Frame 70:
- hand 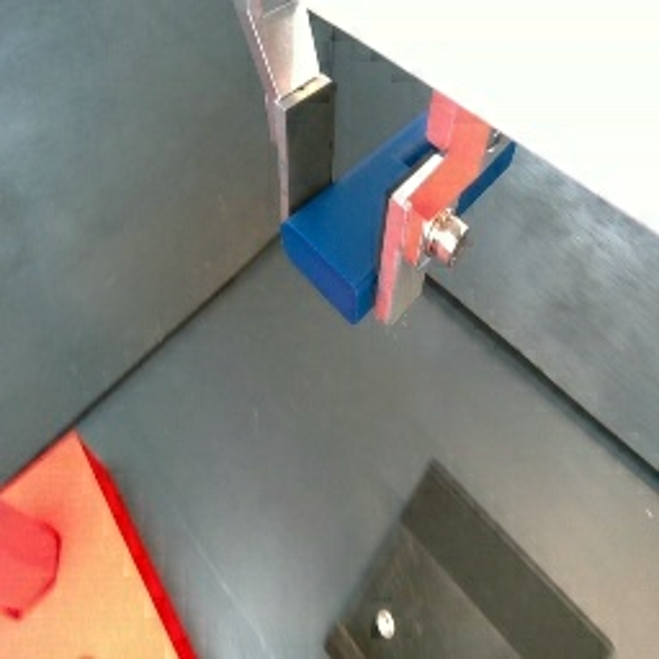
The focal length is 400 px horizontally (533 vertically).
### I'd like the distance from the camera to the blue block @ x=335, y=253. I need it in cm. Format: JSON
{"estimate_cm": 13.8}

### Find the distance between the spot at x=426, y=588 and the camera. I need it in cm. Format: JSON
{"estimate_cm": 25.4}

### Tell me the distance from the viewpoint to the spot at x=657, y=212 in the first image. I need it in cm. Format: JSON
{"estimate_cm": 6.1}

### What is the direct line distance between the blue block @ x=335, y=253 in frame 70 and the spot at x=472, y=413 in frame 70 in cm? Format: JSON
{"estimate_cm": 22.1}

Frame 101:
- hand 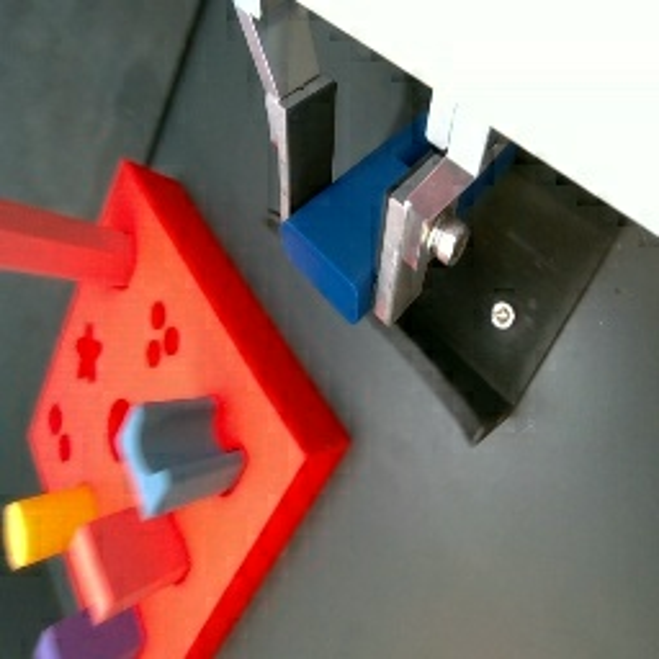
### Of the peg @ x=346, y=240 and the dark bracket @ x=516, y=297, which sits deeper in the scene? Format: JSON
{"estimate": "dark bracket"}

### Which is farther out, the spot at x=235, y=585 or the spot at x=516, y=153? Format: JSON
{"estimate": "spot at x=235, y=585"}

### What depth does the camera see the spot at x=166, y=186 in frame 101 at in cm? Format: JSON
{"estimate_cm": 32.0}

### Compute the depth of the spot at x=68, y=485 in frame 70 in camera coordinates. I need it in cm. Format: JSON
{"estimate_cm": 23.3}

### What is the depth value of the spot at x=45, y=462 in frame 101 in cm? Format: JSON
{"estimate_cm": 35.8}

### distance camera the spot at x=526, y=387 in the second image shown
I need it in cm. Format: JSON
{"estimate_cm": 19.2}

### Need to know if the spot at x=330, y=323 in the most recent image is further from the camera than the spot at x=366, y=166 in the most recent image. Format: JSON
{"estimate": true}

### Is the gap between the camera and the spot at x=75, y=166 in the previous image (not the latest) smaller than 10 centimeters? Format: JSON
{"estimate": false}

